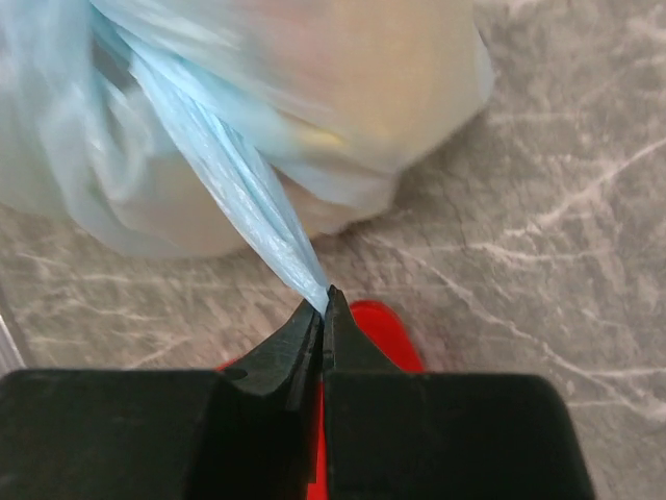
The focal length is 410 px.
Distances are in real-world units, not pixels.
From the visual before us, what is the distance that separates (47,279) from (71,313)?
33 millimetres

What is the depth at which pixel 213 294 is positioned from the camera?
0.987 feet

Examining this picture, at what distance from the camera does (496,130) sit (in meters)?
0.248

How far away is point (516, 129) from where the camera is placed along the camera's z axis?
24.6cm

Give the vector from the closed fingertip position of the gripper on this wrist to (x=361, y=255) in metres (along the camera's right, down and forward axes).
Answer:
(0.019, -0.013, 0.126)

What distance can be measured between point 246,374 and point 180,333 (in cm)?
26.3

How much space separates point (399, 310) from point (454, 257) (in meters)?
0.051

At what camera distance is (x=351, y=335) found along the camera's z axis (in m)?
0.097

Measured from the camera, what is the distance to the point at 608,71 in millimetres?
233

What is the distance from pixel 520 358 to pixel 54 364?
36.6cm

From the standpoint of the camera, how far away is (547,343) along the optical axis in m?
0.260

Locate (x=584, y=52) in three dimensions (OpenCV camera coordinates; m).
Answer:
(0.140, -0.113, 0.233)

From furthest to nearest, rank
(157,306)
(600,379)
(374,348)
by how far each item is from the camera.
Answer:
(157,306), (600,379), (374,348)

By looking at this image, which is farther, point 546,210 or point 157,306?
point 157,306

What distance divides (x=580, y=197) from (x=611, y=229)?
0.027m

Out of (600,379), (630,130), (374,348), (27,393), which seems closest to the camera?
(27,393)

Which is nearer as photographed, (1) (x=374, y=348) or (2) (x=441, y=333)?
(1) (x=374, y=348)

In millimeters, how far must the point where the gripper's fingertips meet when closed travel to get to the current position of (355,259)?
129

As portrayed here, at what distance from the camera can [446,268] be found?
266 millimetres

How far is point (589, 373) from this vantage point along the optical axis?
25.8 centimetres

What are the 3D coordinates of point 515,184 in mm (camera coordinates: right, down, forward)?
(107, -39, 251)

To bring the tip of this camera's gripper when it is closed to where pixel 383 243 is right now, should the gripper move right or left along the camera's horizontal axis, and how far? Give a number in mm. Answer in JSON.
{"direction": "right", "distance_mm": 33}

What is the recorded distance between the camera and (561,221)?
0.816ft

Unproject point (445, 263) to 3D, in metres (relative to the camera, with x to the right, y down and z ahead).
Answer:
(0.068, 0.010, 0.266)

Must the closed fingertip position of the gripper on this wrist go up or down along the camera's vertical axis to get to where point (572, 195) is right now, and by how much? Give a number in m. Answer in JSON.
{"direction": "up", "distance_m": 0.050}

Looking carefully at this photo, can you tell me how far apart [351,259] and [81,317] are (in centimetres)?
22.7

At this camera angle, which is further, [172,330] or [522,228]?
[172,330]
